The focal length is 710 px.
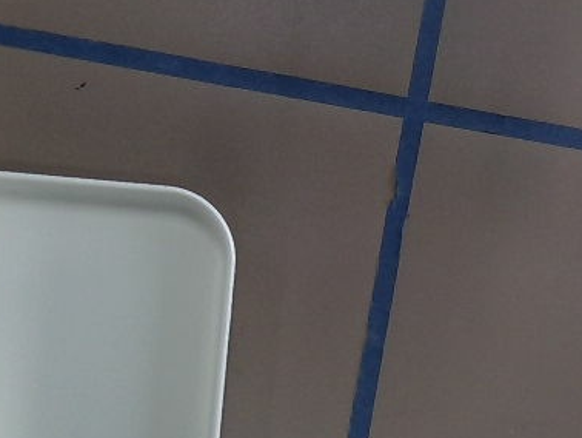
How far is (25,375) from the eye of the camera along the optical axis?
0.341 meters

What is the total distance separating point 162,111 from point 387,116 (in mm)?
108

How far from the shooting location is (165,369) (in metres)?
0.340

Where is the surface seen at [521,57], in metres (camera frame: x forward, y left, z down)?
(0.349, -0.113, -0.079)

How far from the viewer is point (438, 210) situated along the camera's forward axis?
345mm

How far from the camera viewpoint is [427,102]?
34.8cm

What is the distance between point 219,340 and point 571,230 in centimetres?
18.0

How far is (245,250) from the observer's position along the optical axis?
34.4cm

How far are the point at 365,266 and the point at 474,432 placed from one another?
9.8cm

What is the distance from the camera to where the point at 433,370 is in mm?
341

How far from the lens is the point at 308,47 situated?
0.351m

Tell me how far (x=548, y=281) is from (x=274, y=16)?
0.186m

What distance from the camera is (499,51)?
0.349 m

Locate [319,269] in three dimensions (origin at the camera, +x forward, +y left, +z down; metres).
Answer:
(0.343, -0.014, 0.024)

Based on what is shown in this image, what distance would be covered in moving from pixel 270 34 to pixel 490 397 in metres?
0.206

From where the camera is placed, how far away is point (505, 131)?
0.347 meters

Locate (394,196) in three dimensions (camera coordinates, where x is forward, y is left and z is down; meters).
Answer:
(0.346, -0.051, -0.011)

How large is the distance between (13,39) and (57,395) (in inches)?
6.71
